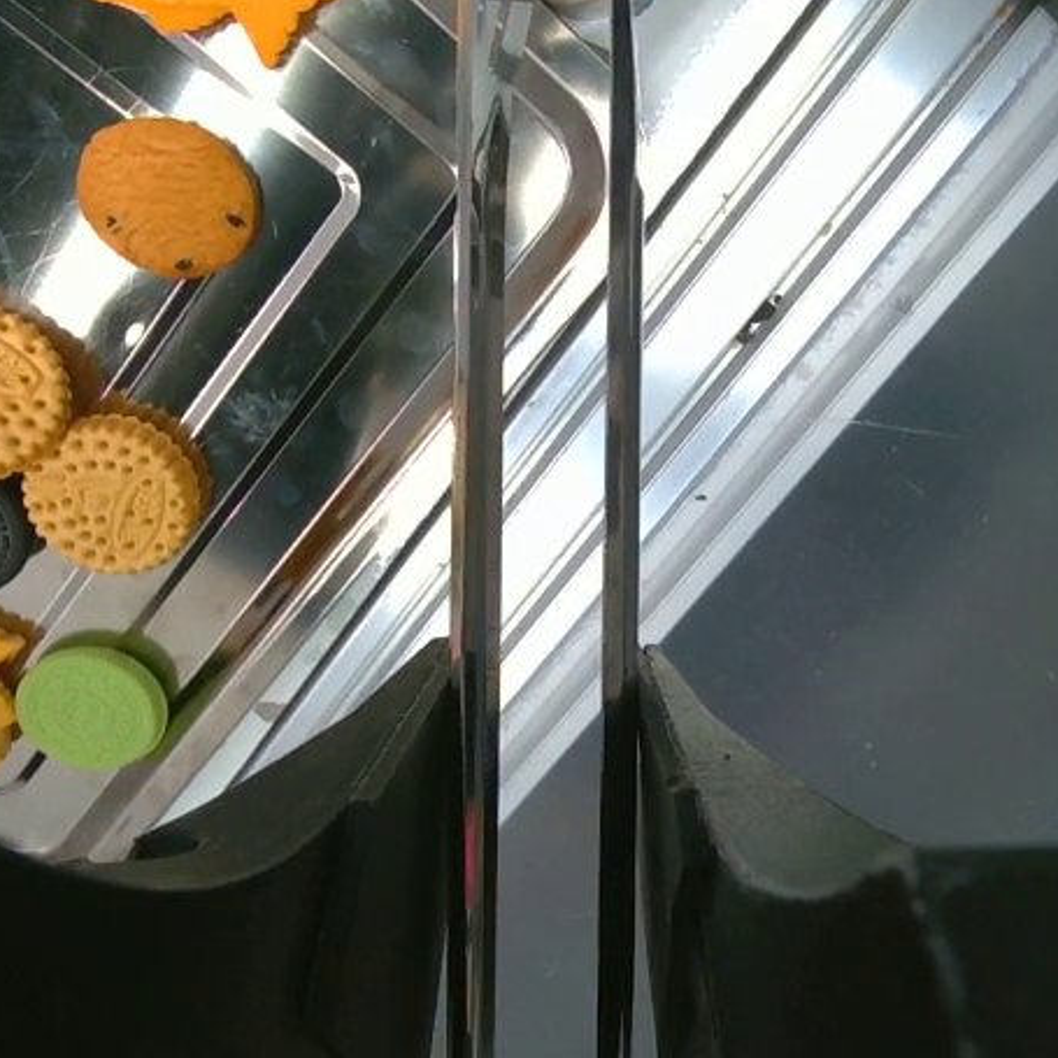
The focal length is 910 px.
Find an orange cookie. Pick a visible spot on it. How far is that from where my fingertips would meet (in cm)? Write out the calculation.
Where the fingertips would meet: at (546, 657), depth: about 14.8 cm
Orange cookie: at (170, 196), depth: about 23.7 cm
Forward = object depth - fingertip depth = 23.7 - 14.8 = 8.9 cm
Right of the fingertips: about -10.4 cm
Down from the fingertips: about -10.6 cm
Total distance = sqrt(forward^2 + right^2 + down^2) = sqrt(8.9^2 + (-10.4)^2 + (-10.6)^2) = 17.3 cm
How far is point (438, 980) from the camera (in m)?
0.118
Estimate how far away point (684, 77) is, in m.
0.250
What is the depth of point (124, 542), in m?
0.268
